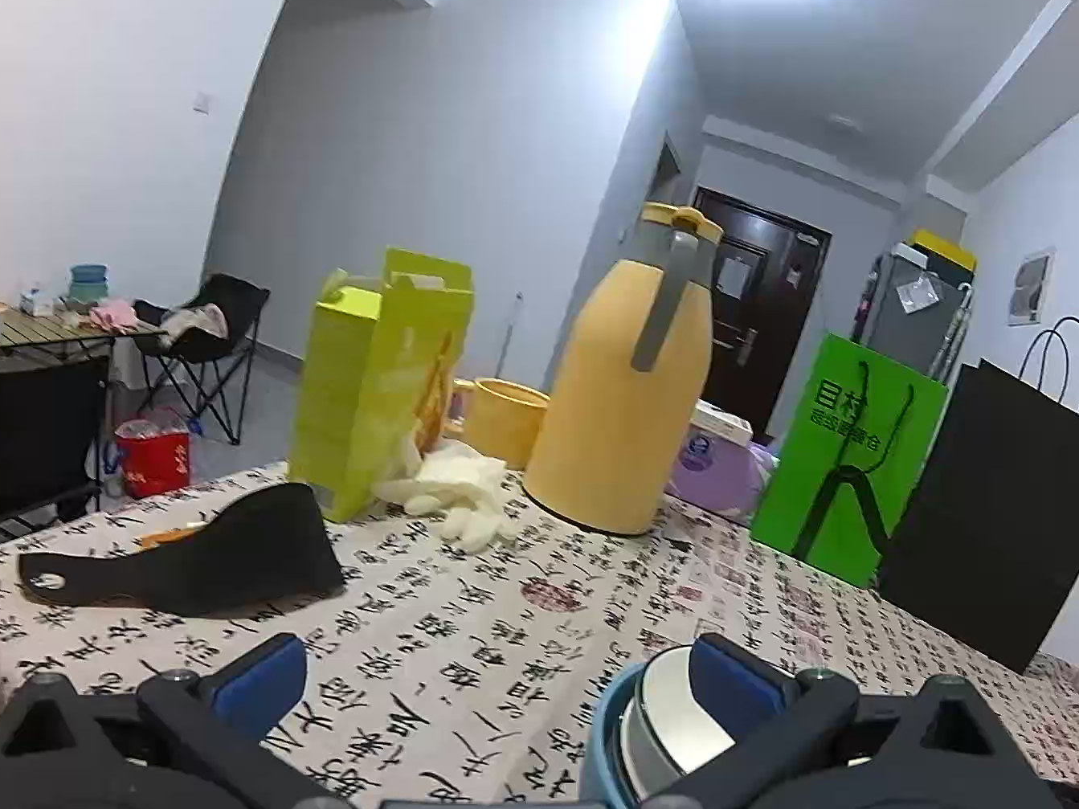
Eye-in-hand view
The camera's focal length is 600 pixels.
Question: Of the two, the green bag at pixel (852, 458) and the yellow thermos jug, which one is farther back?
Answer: The green bag.

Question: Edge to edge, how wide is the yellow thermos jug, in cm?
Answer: 14.0 centimeters.

